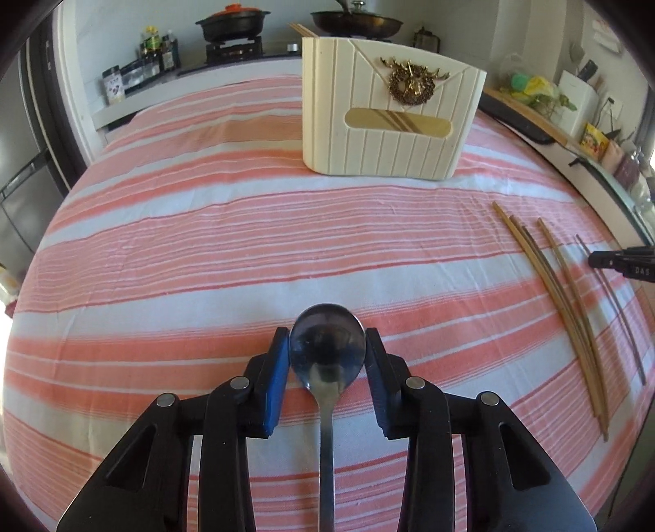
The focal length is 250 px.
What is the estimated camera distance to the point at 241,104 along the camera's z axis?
0.343 m

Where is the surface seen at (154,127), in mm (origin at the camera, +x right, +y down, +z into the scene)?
(-297, -250, 311)

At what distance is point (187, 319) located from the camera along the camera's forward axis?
12.8 centimetres

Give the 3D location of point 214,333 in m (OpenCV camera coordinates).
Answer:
(-0.060, 0.034, 0.125)

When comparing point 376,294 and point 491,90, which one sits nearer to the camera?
point 376,294

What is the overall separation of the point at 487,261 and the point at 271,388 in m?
0.175

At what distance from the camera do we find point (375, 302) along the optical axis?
14.2cm

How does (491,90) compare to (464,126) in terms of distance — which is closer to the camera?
(464,126)

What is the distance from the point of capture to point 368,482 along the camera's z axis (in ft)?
0.277

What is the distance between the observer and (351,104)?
6.37 inches

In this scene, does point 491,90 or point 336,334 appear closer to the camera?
point 336,334

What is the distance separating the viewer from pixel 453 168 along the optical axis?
214 millimetres

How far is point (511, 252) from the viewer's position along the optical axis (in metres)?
0.174

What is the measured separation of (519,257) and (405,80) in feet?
0.563

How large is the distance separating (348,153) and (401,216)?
0.070 metres

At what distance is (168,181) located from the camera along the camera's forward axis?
20.6cm

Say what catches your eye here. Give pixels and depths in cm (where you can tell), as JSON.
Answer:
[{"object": "pink-and-white striped cloth", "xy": [184, 245], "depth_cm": 16.0}, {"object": "steel spoon", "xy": [326, 351], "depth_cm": 9.9}, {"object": "black pot", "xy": [231, 24]}, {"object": "cream utensil holder", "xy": [389, 135], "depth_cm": 18.4}, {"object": "chopsticks", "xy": [561, 303]}]

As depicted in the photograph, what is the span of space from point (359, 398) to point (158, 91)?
0.708 m
